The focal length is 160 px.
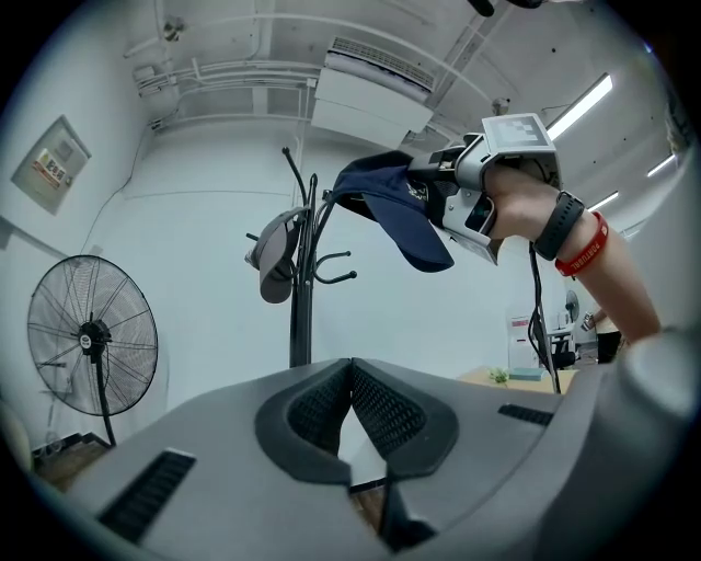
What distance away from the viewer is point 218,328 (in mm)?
796

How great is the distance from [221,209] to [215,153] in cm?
72.9

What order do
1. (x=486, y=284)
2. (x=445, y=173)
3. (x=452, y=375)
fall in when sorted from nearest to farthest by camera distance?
(x=445, y=173) < (x=452, y=375) < (x=486, y=284)

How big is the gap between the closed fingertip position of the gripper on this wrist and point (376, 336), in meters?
1.035

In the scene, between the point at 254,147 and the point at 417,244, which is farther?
the point at 254,147

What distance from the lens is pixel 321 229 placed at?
16.03 inches

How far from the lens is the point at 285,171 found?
1212mm

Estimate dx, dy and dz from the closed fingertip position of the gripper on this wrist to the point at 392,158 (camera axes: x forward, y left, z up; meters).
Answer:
(0.100, -0.055, 0.227)

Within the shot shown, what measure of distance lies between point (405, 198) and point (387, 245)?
3.747 feet

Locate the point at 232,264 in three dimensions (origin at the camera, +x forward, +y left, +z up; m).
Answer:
(0.917, 0.734, 0.073)

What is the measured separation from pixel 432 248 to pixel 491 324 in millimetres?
1949

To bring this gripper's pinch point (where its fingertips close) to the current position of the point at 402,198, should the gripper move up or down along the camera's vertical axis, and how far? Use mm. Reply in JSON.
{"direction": "up", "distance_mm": 151}

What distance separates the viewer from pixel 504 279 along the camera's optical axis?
170.4 cm

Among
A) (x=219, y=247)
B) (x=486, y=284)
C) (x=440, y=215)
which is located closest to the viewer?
(x=440, y=215)

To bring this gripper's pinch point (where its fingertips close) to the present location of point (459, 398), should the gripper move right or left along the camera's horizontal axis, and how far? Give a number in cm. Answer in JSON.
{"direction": "right", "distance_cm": 3.9}

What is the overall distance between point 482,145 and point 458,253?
1738 mm

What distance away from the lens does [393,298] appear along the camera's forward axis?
1185 millimetres

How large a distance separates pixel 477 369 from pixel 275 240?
1.872 m

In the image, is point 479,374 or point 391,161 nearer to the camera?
point 391,161

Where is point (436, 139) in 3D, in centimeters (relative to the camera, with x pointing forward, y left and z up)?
(144.1, -98.9, 155.7)

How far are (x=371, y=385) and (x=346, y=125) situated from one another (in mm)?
1895

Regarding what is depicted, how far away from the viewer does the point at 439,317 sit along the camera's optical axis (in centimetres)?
124.9

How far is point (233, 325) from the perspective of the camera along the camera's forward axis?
2.715 ft

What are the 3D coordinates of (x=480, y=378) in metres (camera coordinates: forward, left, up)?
(0.946, -0.992, -0.779)

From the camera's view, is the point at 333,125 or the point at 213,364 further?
the point at 333,125

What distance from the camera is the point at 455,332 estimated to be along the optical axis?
49.22 inches

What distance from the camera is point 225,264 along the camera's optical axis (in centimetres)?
90.2
